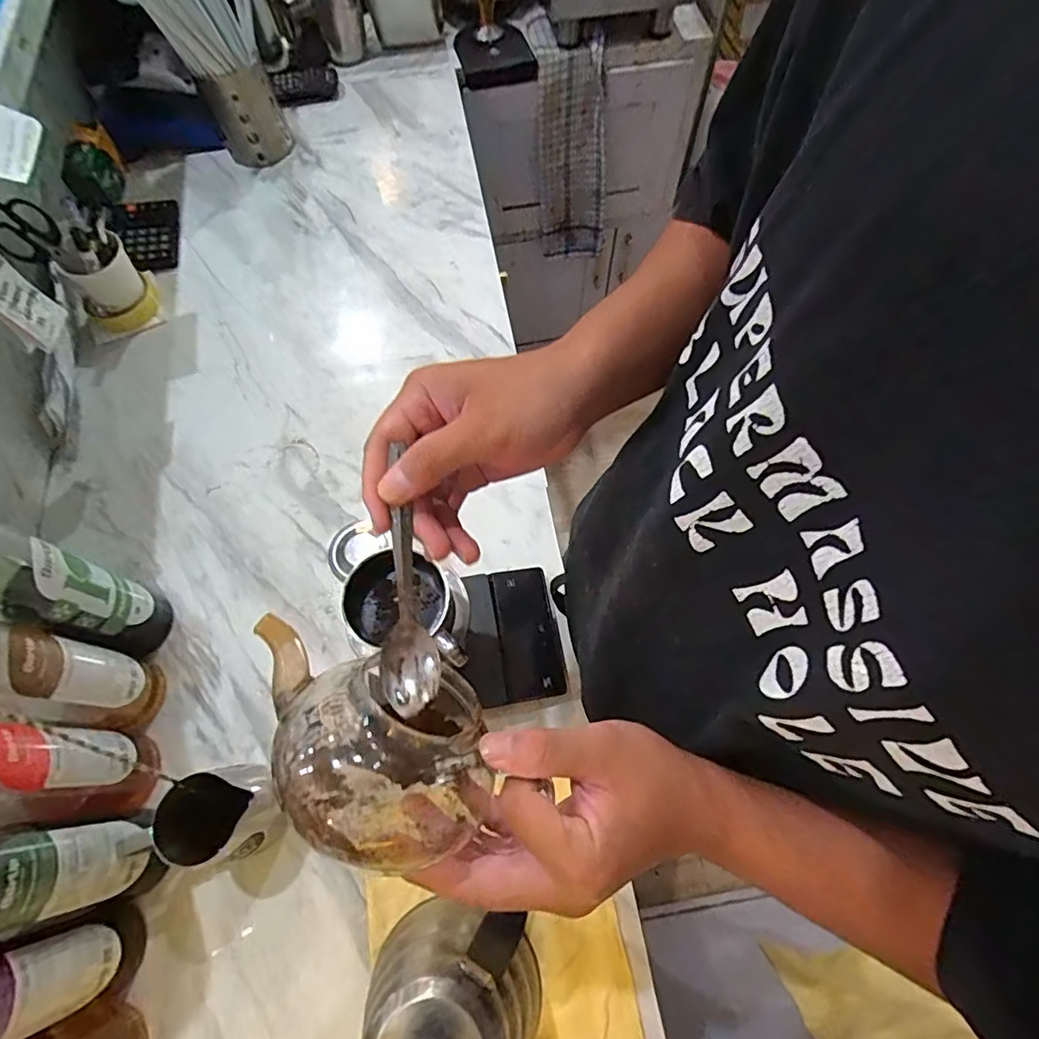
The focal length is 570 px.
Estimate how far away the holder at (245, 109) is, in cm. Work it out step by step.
Edges: (228, 73), (270, 166)
Real span: about 15.2 cm
Apparent span = sqrt((270 - 228)^2 + (166 - 73)^2) = 102 px
Depth = focal length * real span / apparent span = 570 * 15.2 / 102 = 84.9 cm
